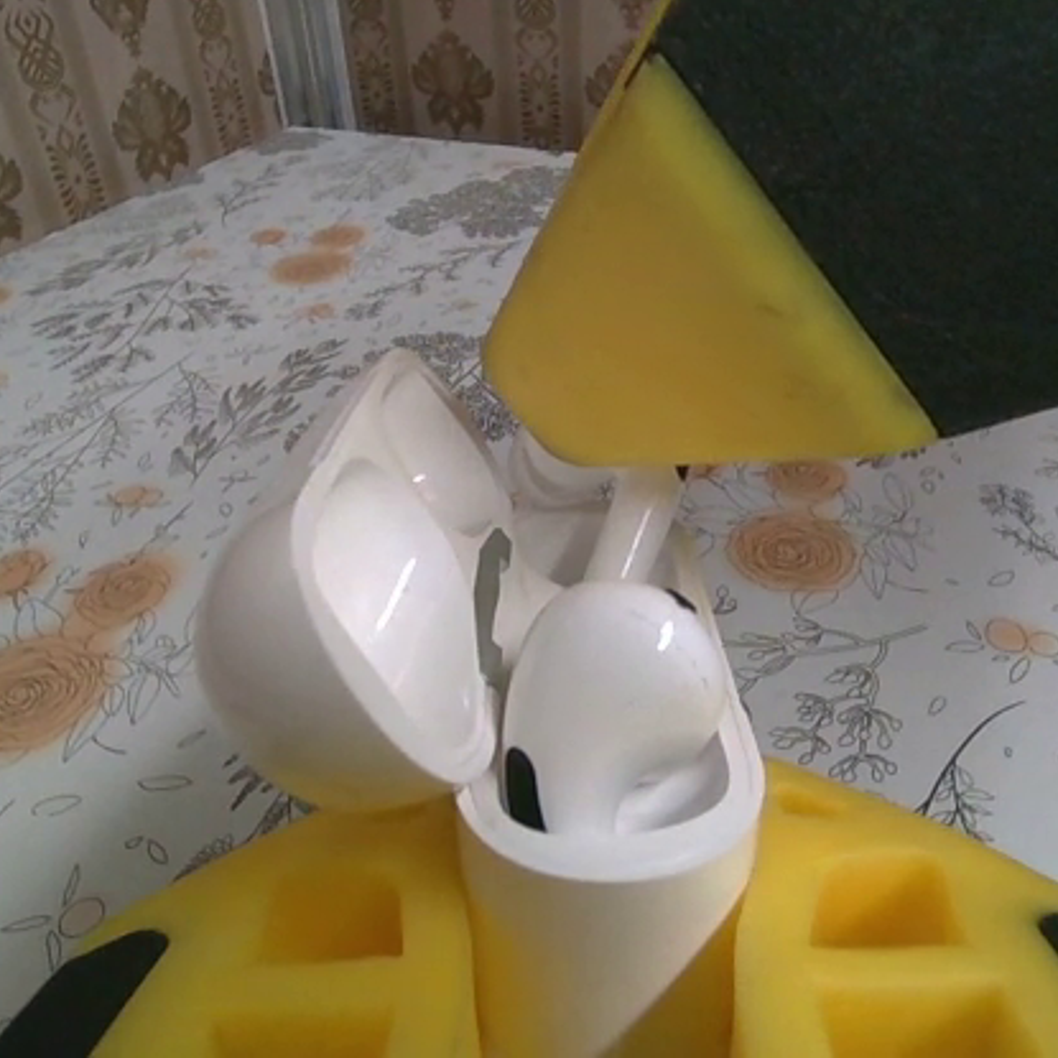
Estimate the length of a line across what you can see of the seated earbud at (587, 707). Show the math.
Actual span ≈ 1.5 cm
Edges: (506, 707), (725, 707)
Apparent span = 725 - 506 = 219 px
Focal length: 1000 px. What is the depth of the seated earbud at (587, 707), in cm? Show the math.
Depth = focal length * actual span / apparent span = 1000 * 1.5 / 219 = 6.8 cm
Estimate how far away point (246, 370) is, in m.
0.412
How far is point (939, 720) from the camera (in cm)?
24.8
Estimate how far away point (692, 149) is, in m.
0.068
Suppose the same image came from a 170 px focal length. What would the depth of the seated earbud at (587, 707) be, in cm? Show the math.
Depth = focal length * actual span / apparent span = 170 * 1.5 / 219 = 1.2 cm
